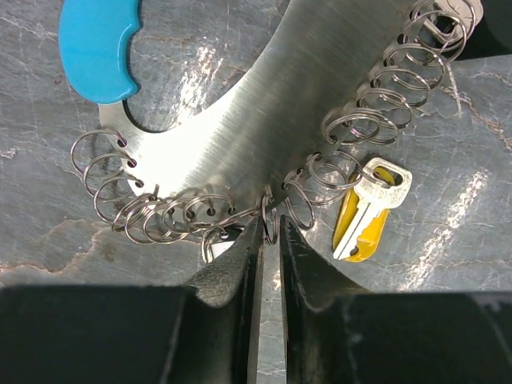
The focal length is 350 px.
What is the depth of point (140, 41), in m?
0.14
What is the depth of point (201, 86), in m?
0.14
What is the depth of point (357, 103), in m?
0.14
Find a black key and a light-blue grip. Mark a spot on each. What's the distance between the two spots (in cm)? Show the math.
Black key: pixel (508, 22), depth ≈ 13.7 cm
Light-blue grip: pixel (102, 22), depth ≈ 13.3 cm
Difference across the image ≈ 16.0 cm
Depth difference = 13.7 − 13.3 = 0.4 cm
Straight-line distance = √(difference across the image² + depth difference²) = √(16.0² + 0.4²) = 16.0 cm
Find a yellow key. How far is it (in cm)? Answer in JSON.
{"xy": [361, 222], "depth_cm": 16.2}
